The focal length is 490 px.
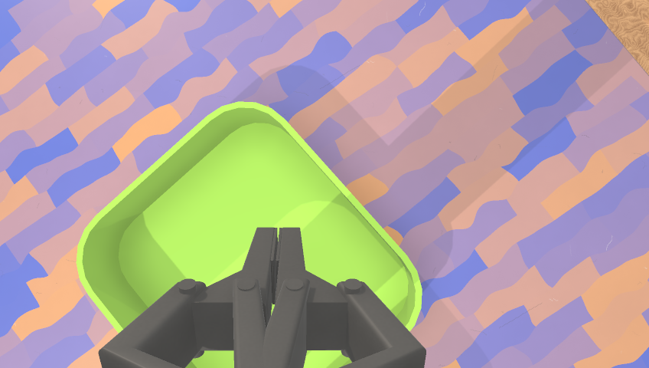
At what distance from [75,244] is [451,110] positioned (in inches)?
15.87

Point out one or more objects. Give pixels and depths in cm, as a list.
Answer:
- bin [221,215]: 49.1 cm

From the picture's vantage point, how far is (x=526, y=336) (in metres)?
0.463

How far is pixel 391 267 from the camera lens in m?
0.475

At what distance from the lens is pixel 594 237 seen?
0.466 metres

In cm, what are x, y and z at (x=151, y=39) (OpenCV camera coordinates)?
(-18.2, -15.1, 51.6)

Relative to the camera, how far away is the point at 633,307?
1.502ft

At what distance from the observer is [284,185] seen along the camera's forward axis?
0.489 m

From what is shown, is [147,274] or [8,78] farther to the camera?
[8,78]

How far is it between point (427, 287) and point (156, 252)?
27.0cm

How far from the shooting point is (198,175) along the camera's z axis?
497 mm

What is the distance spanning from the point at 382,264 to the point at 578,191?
0.200 m

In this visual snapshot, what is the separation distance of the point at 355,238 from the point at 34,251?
330 mm

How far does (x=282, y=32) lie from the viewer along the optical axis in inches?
19.90

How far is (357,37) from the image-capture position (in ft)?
1.637

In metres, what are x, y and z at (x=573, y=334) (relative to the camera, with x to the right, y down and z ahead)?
(0.233, 0.140, 0.460)

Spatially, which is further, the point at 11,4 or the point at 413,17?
the point at 11,4
